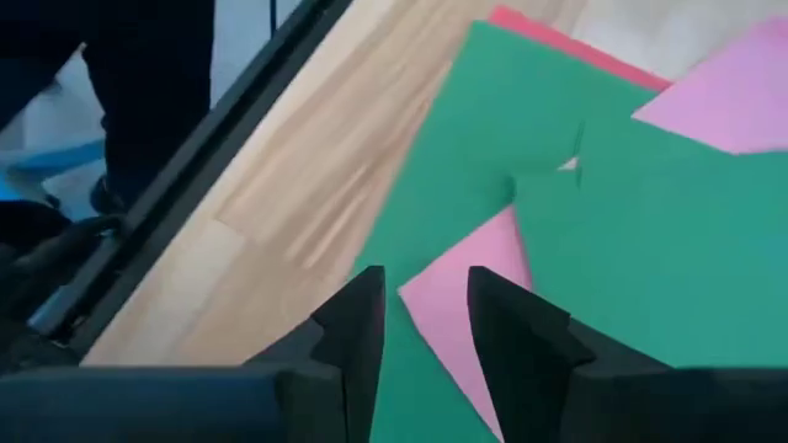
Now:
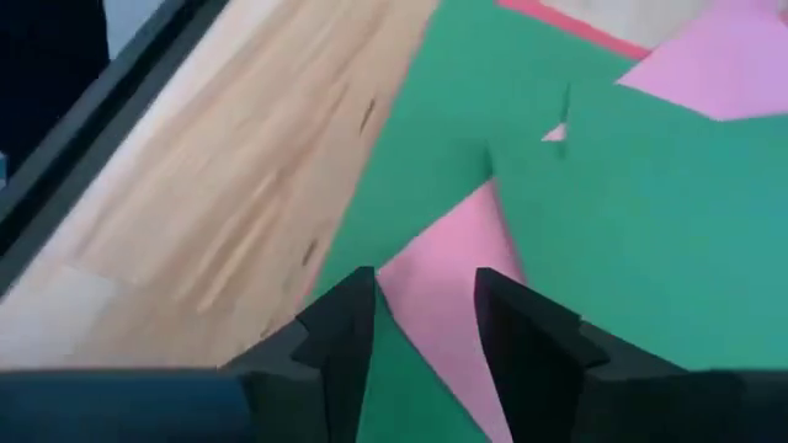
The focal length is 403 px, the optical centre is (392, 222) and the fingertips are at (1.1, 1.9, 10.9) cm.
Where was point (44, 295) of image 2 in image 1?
[199, 241]
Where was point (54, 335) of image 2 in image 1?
[204, 271]
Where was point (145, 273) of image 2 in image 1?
[266, 234]
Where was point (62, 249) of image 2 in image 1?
[210, 208]
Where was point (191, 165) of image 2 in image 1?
[301, 157]
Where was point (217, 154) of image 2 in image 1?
[320, 150]
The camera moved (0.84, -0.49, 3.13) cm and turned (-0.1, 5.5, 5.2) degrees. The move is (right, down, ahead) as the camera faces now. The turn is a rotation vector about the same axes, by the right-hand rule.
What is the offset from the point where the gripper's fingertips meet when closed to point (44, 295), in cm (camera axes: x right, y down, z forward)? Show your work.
Same point in image 1: (199, 241)
Lens distortion: small
Corrected for the turn = (199, 241) rotated by (0.1, -5.5, -5.2) degrees = (152, 261)
Parallax in x = 152 - 44 = 108 px
Pixels from centre = 152 - 392 = -240 px
Depth = (focal length * move right - pixels from centre * move ahead) / parallax = (403 * 0.84 - (-240) * 3.13) / 108 = (338.52 - (-751.2)) / 108 = 1089.72 / 108 = 10.1 cm
Right of the camera = (x - centre x) * depth / focal length = (44 - 392) * 10.1 / 403 = -8.7 cm
Down from the camera = (y - centre y) * depth / focal length = (295 - 222) * 10.1 / 403 = 1.8 cm
Offset = (right, down, depth) - fingertips = (-8.7, 1.8, 10.1) - (1.1, 1.9, 10.9) = (-9.8, -0.1, -0.8) cm
Is that point where the fingertips would close? no
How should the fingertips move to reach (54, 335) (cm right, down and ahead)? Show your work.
Same point in image 1: (204, 271)
Lens distortion: small
Corrected for the turn = (204, 271) rotated by (0.1, -5.5, -5.2) degrees = (160, 292)
Parallax in x = 160 - 54 = 106 px
Pixels from centre = 160 - 392 = -232 px
Depth = (focal length * move right - pixels from centre * move ahead) / parallax = (403 * 0.84 - (-232) * 3.13) / 106 = (338.52 - (-726.16)) / 106 = 1064.68 / 106 = 10.0 cm
Right of the camera = (x - centre x) * depth / focal length = (54 - 392) * 10.0 / 403 = -8.4 cm
Down from the camera = (y - centre y) * depth / focal length = (335 - 222) * 10.0 / 403 = 2.8 cm
Offset = (right, down, depth) - fingertips = (-8.4, 2.8, 10.0) - (1.1, 1.9, 10.9) = (-9.5, 0.9, -0.9) cm
Is that point where the fingertips would close? no
